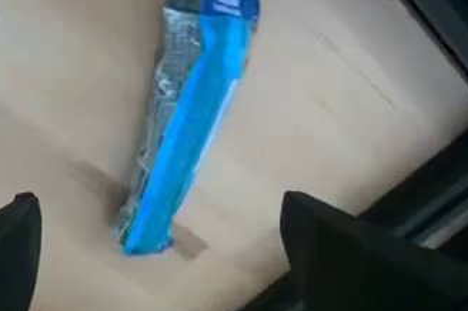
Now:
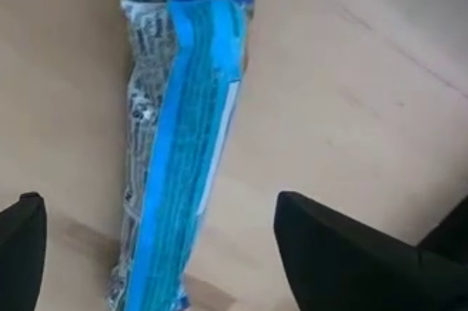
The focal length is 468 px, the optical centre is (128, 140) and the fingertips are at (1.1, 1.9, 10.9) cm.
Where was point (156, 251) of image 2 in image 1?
[159, 196]
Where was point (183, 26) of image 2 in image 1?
[207, 34]
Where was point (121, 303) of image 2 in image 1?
[126, 233]
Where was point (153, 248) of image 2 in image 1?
[157, 194]
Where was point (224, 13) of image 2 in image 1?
[237, 28]
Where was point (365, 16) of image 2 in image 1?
[334, 40]
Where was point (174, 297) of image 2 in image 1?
[165, 234]
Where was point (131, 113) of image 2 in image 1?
[156, 90]
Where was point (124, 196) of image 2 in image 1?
[139, 152]
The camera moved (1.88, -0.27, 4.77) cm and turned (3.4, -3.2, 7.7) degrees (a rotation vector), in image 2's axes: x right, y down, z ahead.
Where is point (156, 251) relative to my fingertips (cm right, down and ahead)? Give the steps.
In image 1: (159, 196)
Lens distortion: small
With the camera's turn undone = (159, 196) rotated by (-3.4, 3.2, -7.7) degrees = (195, 218)
Shift in x = 195 − 156 = 39 px
Pixels from centre = 195 − 128 = 67 px
Depth = (focal length × move right − pixels from centre × move ahead) / shift = (468 × 1.88 − 67 × 4.77) / 39 = (879.84 − 319.59) / 39 = 560.25 / 39 = 14.4 cm
Right of the camera = (x − centre x) × depth / focal length = (156 − 128) × 14.4 / 468 = 0.9 cm
Down from the camera = (y − centre y) × depth / focal length = (251 − 140) × 14.4 / 468 = 3.4 cm
Offset = (right, down, depth) − fingertips = (0.9, 3.4, 14.4) − (1.1, 1.9, 10.9) = (-0.2, 1.5, 3.5) cm
Between the fingers? no
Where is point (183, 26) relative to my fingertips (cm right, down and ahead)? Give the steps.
In image 1: (207, 34)
Lens distortion: small
With the camera's turn undone = (207, 34) rotated by (-3.4, 3.2, -7.7) degrees = (220, 51)
Shift in x = 220 − 183 = 37 px
Pixels from centre = 220 − 128 = 92 px
Depth = (focal length × move right − pixels from centre × move ahead) / shift = (468 × 1.88 − 92 × 4.77) / 37 = (879.84 − 438.84) / 37 = 441 / 37 = 11.9 cm
Right of the camera = (x − centre x) × depth / focal length = (183 − 128) × 11.9 / 468 = 1.4 cm
Down from the camera = (y − centre y) × depth / focal length = (26 − 140) × 11.9 / 468 = -2.9 cm
Offset = (right, down, depth) − fingertips = (1.4, -2.9, 11.9) − (1.1, 1.9, 10.9) = (0.3, -4.8, 1.0) cm
Between the fingers? no
